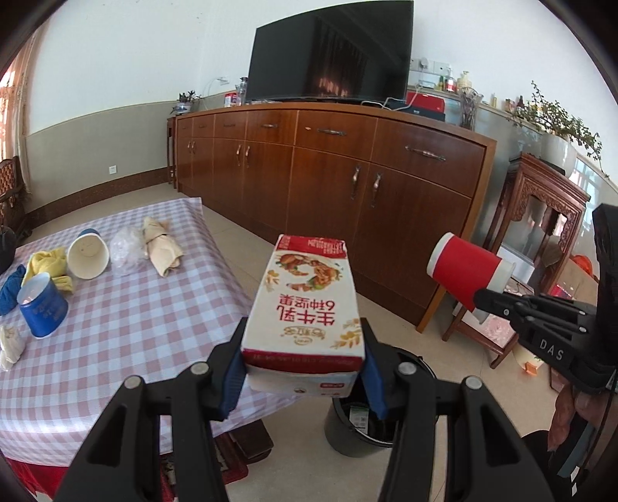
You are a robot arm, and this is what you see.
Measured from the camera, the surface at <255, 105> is 101.9 centimeters away.
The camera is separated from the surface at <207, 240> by 39.9 centimeters.
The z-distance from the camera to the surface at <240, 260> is 116.9 centimeters.
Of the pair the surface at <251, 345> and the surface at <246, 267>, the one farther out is the surface at <246, 267>.
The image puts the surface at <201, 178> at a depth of 165.5 centimeters.
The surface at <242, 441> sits 32.9 centimeters from the camera.
